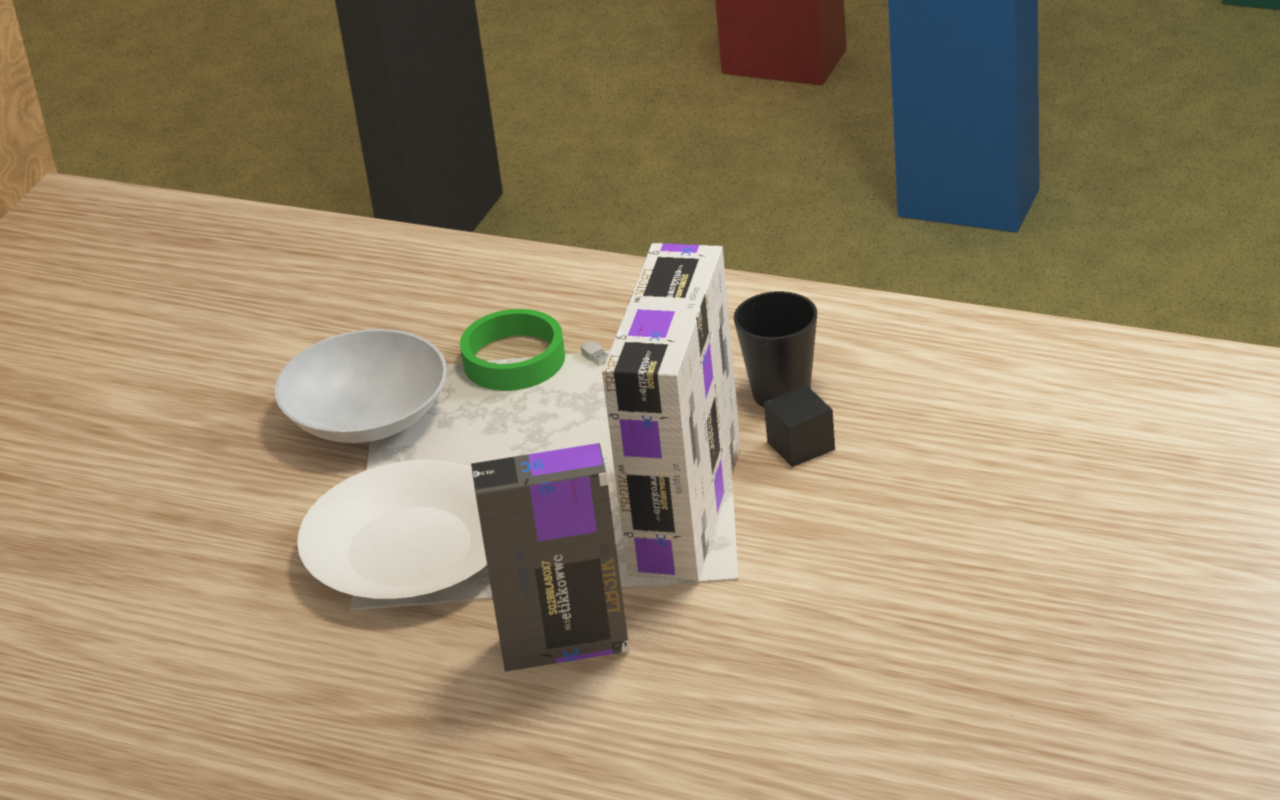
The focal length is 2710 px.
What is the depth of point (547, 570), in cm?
201.8
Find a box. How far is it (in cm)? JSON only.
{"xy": [551, 556], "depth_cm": 201.1}
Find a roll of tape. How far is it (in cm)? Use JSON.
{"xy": [517, 370], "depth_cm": 234.9}
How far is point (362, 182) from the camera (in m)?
4.404
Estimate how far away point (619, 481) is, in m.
2.087
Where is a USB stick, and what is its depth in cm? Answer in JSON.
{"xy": [594, 352], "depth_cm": 238.4}
